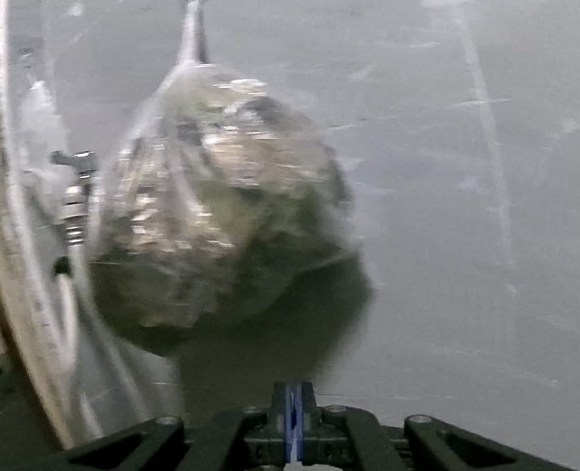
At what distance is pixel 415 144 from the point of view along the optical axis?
347 millimetres

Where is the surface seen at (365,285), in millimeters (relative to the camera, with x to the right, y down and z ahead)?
(78, 51, 394)

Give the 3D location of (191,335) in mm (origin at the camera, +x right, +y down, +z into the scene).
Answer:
(-93, 92, 347)

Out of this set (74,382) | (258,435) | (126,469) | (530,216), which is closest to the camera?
(126,469)

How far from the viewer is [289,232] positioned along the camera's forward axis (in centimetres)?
30.1

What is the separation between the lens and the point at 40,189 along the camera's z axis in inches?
18.23

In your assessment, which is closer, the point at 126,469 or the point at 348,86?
the point at 126,469

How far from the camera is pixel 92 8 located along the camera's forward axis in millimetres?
487

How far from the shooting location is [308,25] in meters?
0.366

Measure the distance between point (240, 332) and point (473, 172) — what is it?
0.330m

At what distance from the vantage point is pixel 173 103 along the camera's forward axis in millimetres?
333

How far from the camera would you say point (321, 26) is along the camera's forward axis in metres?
0.360

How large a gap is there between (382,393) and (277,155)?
11.38 inches

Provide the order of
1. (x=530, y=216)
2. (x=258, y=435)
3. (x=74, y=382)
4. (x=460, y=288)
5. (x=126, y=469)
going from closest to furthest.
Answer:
(x=126, y=469) < (x=258, y=435) < (x=530, y=216) < (x=460, y=288) < (x=74, y=382)

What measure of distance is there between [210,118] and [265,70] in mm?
130

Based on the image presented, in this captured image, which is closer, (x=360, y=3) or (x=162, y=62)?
(x=360, y=3)

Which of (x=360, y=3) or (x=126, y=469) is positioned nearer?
(x=126, y=469)

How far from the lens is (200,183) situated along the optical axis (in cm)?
29.9

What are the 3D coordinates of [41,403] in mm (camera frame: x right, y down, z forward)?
(-429, 270, 514)

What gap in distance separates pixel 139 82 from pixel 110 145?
0.104 meters

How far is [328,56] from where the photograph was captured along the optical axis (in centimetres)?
36.4

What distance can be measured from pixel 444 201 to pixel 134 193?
27.8 centimetres

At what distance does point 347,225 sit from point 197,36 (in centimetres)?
28.5
